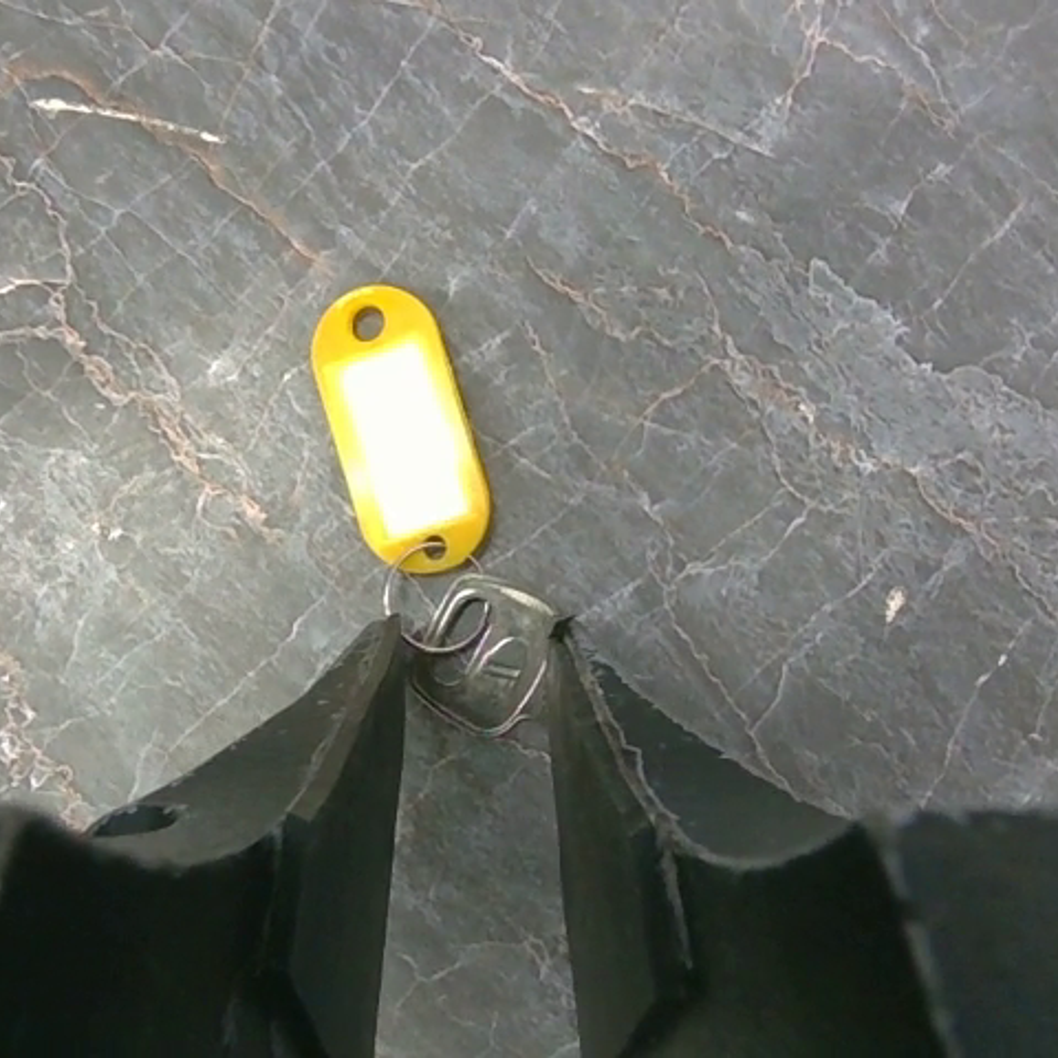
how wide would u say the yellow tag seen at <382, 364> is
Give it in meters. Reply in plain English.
Width-wise, the yellow tag seen at <382, 364> comes in at 0.020m.
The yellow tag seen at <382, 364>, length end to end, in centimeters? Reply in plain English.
At full length, the yellow tag seen at <382, 364> measures close to 4.8cm.
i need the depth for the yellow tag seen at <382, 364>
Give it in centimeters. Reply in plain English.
The camera is separated from the yellow tag seen at <382, 364> by 15.4cm.
